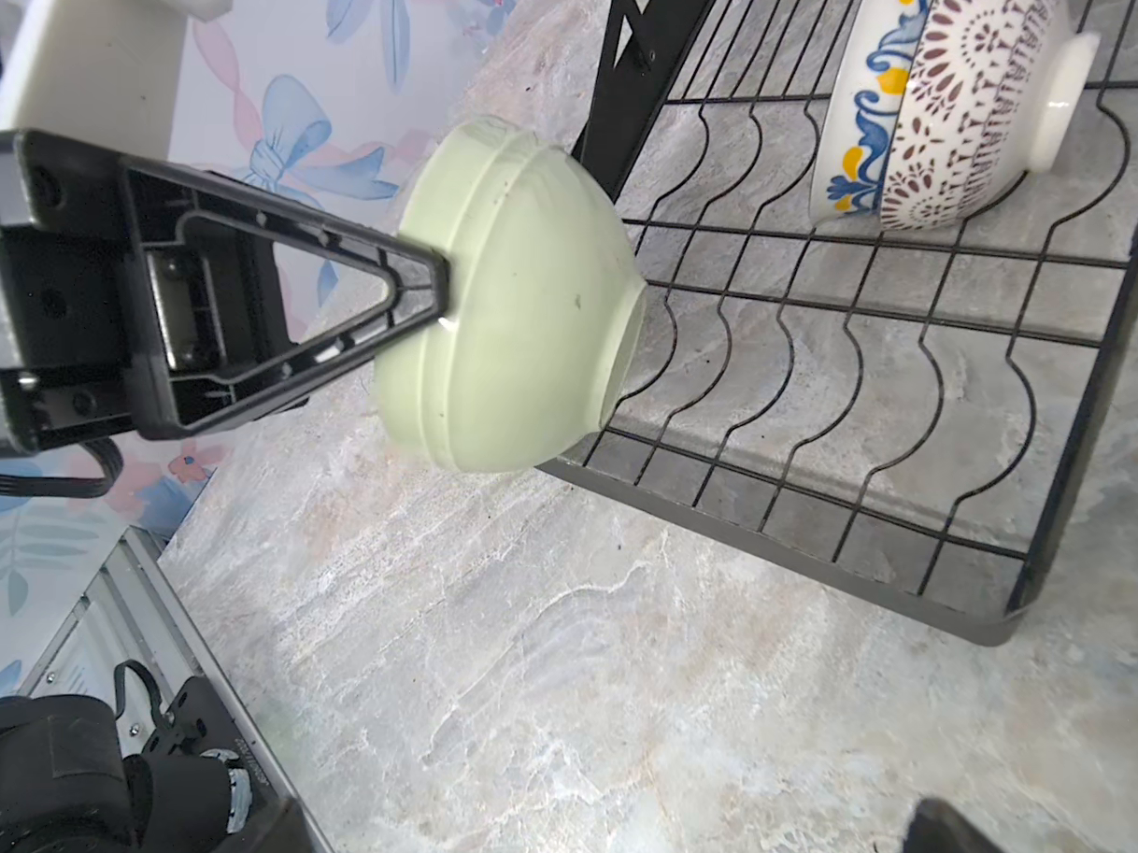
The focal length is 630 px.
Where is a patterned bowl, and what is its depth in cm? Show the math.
Pixel: (1000, 69)
Opposite edges: (911, 66), (1070, 119)
Apparent span = √((1070 - 911)² + (119 - 66)²) = 168 px
Actual span ≈ 7.0 cm
Distance from the camera = focal length × actual span / apparent span = 630 × 7.0 / 168 = 26.2 cm
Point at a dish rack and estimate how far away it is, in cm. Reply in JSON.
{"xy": [869, 389], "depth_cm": 31.6}
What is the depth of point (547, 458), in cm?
22.1
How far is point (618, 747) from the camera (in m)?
0.319
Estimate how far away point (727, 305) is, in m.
0.372
